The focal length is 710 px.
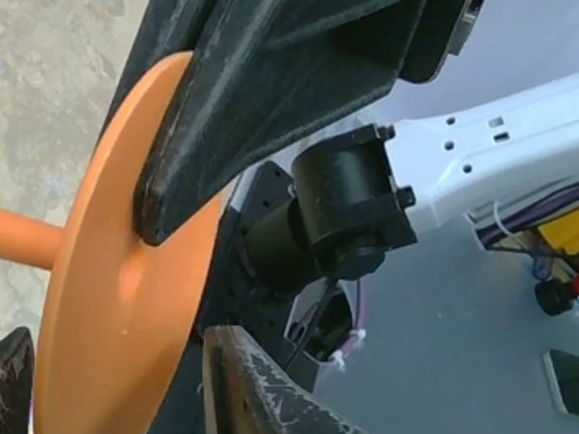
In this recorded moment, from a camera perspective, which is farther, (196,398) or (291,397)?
(196,398)

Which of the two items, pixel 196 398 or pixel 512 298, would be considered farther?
pixel 512 298

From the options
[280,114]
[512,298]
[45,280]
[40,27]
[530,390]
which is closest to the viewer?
[280,114]

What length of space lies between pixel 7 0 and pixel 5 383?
1.576 ft

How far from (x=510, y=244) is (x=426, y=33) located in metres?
0.73

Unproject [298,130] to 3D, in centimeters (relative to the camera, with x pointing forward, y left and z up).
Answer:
(14.5, -0.1, 1.7)

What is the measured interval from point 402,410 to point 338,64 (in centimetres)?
50.4

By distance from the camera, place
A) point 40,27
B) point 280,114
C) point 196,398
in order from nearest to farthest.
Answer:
point 280,114 < point 196,398 < point 40,27

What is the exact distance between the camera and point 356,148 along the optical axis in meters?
0.47

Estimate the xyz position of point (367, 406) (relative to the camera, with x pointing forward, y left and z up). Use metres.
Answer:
(0.584, -0.059, -0.152)

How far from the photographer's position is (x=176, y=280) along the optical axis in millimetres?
134

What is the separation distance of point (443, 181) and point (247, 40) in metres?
0.35

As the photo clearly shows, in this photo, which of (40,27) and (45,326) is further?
(40,27)

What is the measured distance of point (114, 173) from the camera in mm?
102

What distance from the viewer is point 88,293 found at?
103mm

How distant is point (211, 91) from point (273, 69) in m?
0.02

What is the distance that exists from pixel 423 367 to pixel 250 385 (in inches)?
22.48

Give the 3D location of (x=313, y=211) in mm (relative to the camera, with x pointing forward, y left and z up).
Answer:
(474, -13, 4)

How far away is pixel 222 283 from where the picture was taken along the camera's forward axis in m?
0.53

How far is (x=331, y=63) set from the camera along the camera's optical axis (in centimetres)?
15.4

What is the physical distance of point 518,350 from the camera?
0.78 metres

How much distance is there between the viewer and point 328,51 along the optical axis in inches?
6.04

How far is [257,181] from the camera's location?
605mm
